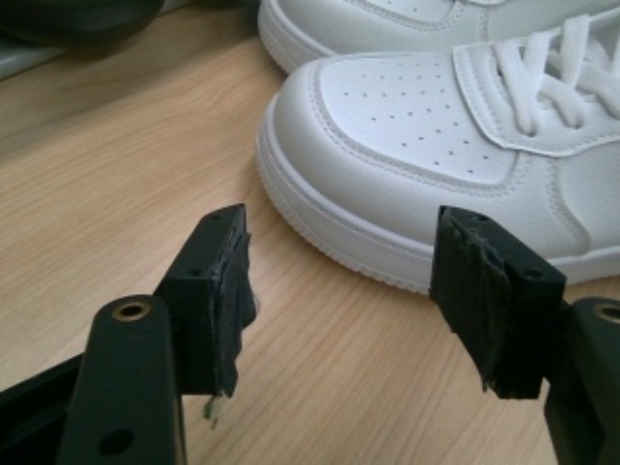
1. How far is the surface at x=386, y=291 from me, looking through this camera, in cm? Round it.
Approximately 19 centimetres
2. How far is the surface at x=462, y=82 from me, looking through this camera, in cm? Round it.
Approximately 17 centimetres
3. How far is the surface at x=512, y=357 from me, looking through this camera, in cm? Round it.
Approximately 8 centimetres
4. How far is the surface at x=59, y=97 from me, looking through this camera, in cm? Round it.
Approximately 19 centimetres
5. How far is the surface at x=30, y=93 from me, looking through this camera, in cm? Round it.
Approximately 19 centimetres
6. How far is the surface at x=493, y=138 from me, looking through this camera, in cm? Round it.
Approximately 16 centimetres
